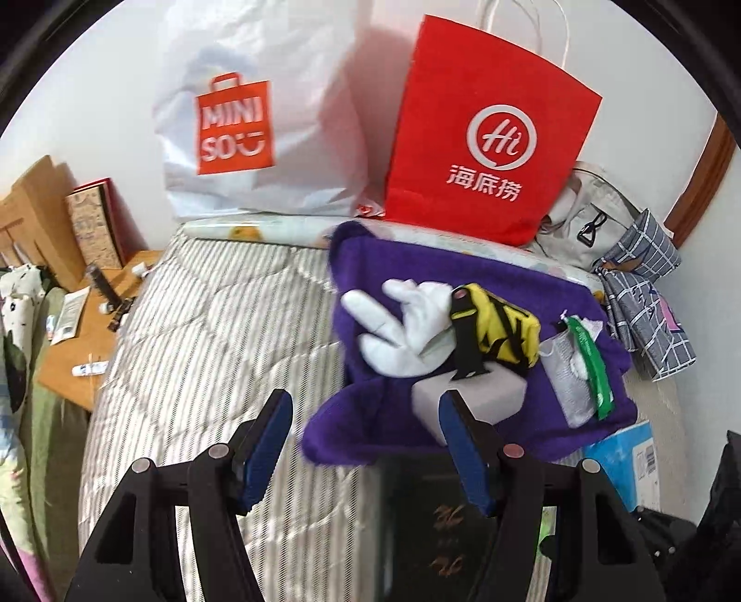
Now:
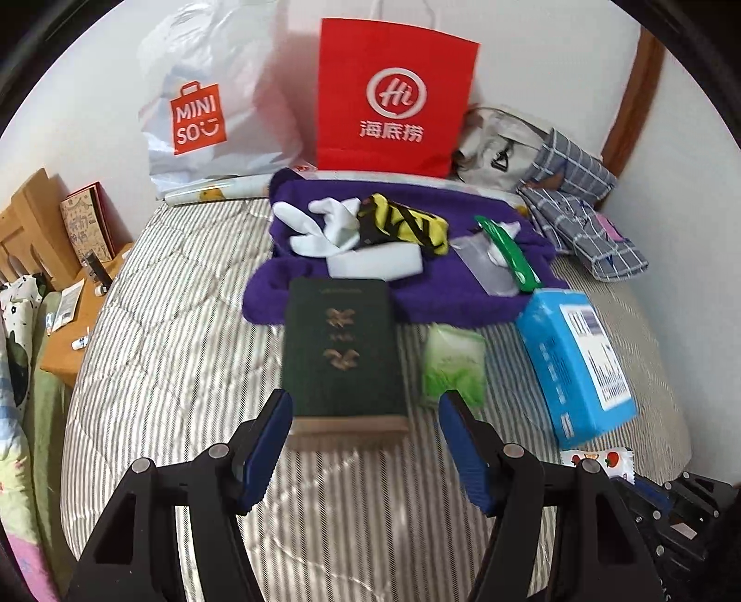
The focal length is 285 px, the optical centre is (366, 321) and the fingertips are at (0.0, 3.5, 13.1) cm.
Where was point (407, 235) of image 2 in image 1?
[505, 352]
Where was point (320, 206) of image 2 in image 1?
[401, 294]
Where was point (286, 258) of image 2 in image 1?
[361, 381]
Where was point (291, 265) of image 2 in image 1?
[366, 391]
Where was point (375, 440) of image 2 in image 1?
out of view
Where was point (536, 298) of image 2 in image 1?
[614, 439]
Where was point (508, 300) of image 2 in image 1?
[588, 435]
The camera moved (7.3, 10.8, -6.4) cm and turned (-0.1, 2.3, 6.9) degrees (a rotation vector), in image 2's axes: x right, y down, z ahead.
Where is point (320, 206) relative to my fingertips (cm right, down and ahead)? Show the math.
Same point in image 1: (401, 294)
Lens distortion: too large to triangulate
Estimated depth ≈ 30.8 cm
Right of the camera ≈ -5.3 cm
Down from the camera ≈ -13.3 cm
Offset = (right, down, depth) - fingertips = (-5.3, -13.3, 30.8) - (0.0, 3.5, 13.1) = (-5.3, -16.8, 17.7) cm
Would the fingertips close on that exact spot? no
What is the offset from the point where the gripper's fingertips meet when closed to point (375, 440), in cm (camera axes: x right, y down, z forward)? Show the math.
Same point in image 1: out of view, so can't triangulate
Estimated depth ≈ 17.3 cm
Right of the camera ≈ 0.6 cm
Down from the camera ≈ 7.7 cm
Offset = (right, down, depth) - fingertips = (0.6, 7.7, 17.3) - (0.0, 3.5, 13.1) = (0.6, 4.2, 4.2) cm
Would the fingertips close on that exact spot? no
